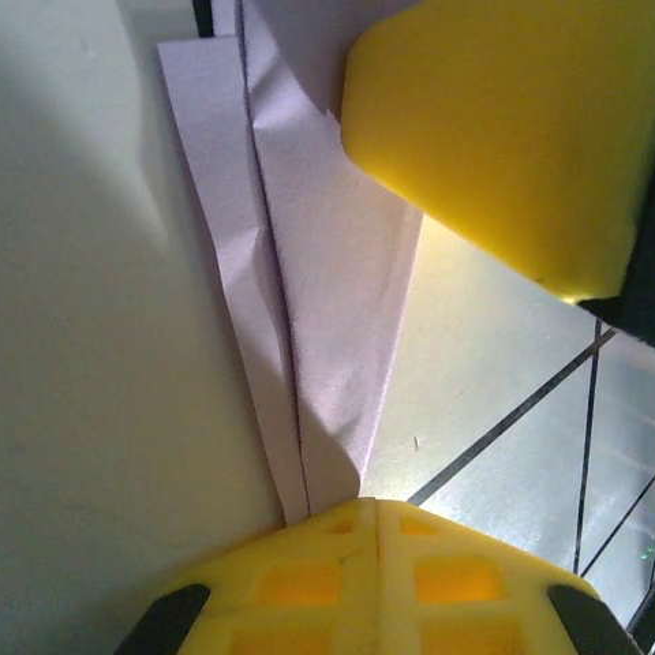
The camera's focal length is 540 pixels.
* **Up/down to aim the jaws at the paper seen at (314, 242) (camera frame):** Up
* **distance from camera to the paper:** 7 cm
